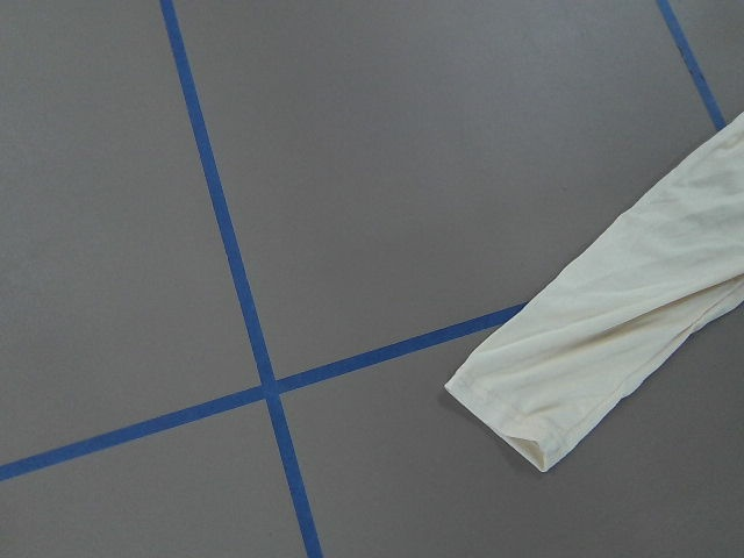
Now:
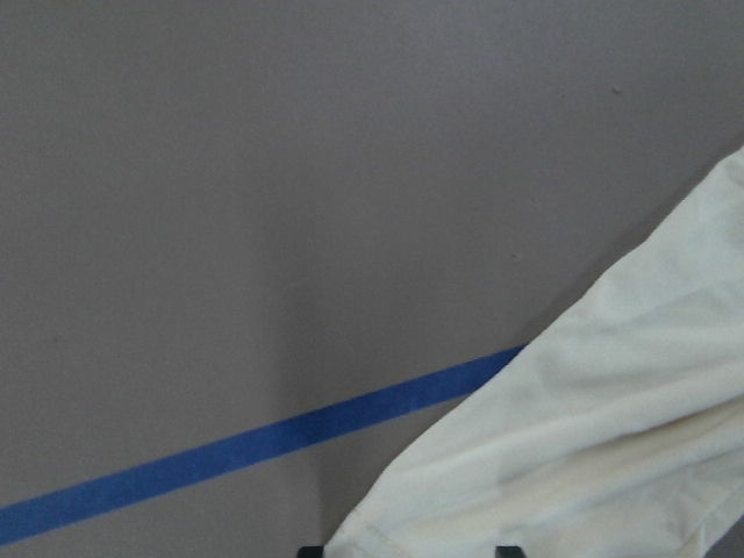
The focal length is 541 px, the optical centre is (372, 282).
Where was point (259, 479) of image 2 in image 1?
[420, 357]
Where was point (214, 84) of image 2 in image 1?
[393, 204]
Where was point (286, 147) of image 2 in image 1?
[422, 225]
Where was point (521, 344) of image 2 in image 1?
[527, 300]
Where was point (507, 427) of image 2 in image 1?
[524, 334]
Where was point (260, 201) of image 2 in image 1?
[413, 247]
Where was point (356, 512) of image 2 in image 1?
[461, 368]
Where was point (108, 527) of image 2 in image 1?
[364, 374]
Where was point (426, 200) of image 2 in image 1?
[480, 242]
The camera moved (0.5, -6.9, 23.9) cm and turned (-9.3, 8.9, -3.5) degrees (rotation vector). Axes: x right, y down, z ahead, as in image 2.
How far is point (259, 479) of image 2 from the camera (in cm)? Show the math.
In image 1: (420, 357)
Lens distortion: small
With the camera's turn undone = (420, 357) rotated by (9.3, -8.9, 3.5) degrees = (334, 269)
Disparity in y = 269 - 479 = -210 px
Pixels from centre = 269 - 282 = -13 px
Depth = (focal length * move down - pixels from centre * move ahead) / disparity = (541 * (-6.9) - (-13) * 23.9) / (-210) = (-3732.9 - (-310.7)) / (-210) = -3422.2 / (-210) = 16.3 cm
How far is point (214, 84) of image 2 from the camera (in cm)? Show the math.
In image 1: (393, 204)
Lens distortion: small
With the camera's turn undone = (393, 204) rotated by (9.3, -8.9, 3.5) degrees = (315, 109)
Disparity in x = 315 - 214 = 101 px
Pixels from centre = 315 - 372 = -57 px
Depth = (focal length * move right - pixels from centre * move ahead) / disparity = (541 * 0.5 - (-57) * 23.9) / 101 = (270.5 - (-1362.3)) / 101 = 1632.8 / 101 = 16.2 cm
